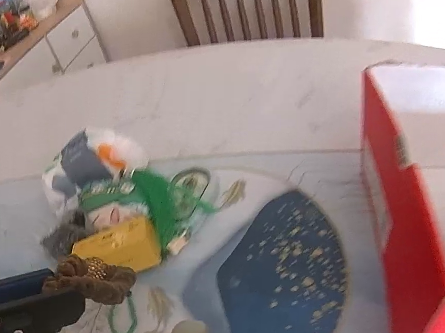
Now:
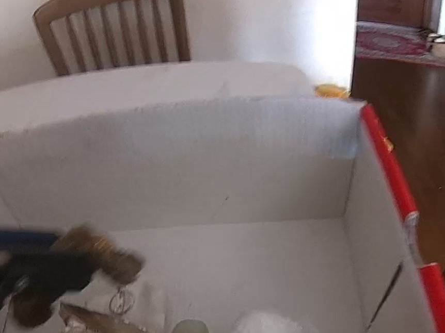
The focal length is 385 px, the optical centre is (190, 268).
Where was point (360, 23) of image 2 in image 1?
hidden
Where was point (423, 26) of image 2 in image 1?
out of view
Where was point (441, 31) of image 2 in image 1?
out of view
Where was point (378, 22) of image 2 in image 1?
out of view
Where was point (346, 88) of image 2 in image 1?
out of view
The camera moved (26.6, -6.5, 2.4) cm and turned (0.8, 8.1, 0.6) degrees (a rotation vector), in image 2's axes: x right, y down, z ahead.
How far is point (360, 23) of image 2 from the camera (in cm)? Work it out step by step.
Match in image 1: hidden, so can't triangulate
Depth by eye ~ 217.9 cm
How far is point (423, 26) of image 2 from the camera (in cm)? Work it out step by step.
Match in image 1: out of view, so can't triangulate
Depth by eye ~ 210.5 cm
